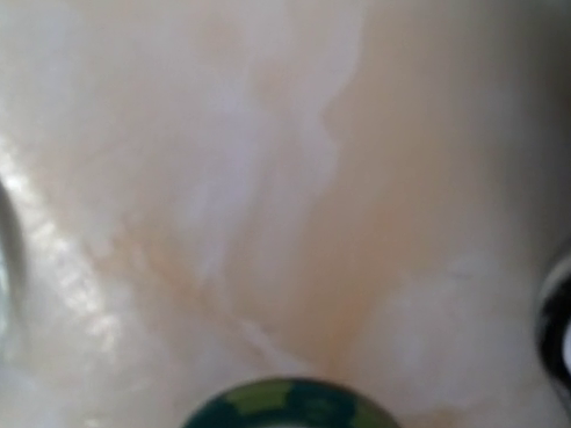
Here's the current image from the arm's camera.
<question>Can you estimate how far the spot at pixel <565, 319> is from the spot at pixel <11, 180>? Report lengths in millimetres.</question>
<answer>Around 82 mm.</answer>
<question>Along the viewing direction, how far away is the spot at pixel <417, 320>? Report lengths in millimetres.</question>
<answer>The camera is 88 mm from the spot at pixel <417, 320>.</answer>
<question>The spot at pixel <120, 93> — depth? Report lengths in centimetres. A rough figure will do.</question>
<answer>Looks like 8 cm.</answer>
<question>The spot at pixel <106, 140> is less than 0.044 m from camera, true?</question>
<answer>Nope.</answer>
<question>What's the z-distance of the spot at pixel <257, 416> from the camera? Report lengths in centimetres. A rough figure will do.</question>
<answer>I'd say 9 cm.</answer>
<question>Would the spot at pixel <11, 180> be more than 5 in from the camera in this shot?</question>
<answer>Nope.</answer>
